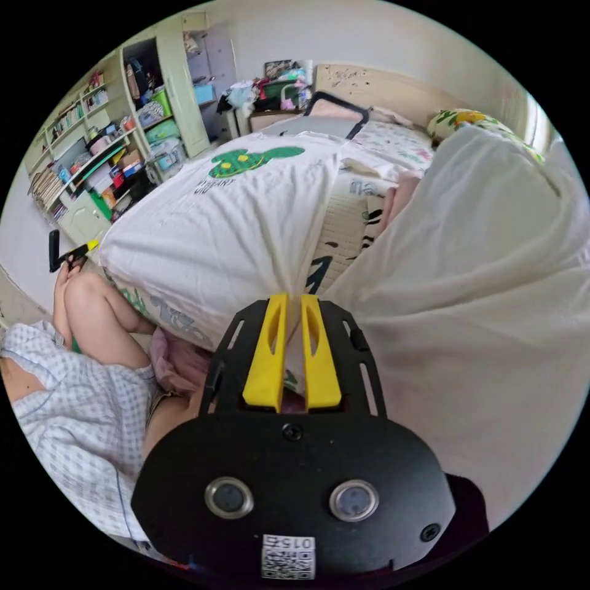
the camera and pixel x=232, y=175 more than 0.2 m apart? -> yep
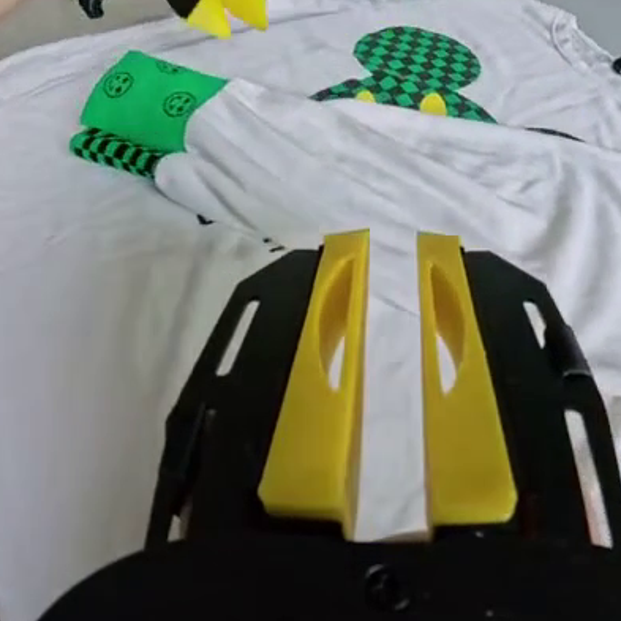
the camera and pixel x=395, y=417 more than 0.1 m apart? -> yep
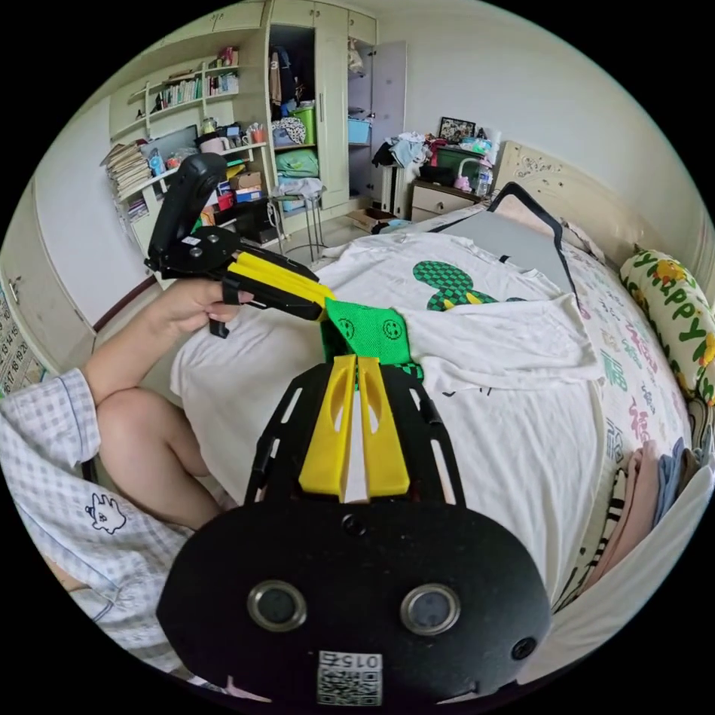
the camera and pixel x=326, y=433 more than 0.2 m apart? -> nope
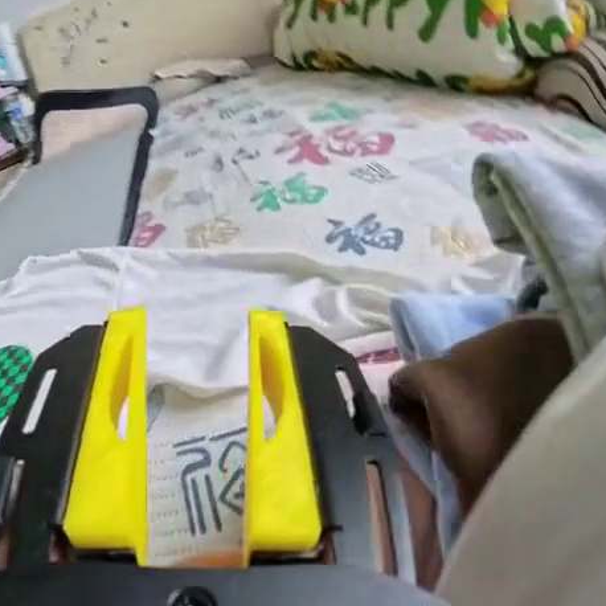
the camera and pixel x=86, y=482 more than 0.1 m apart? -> nope
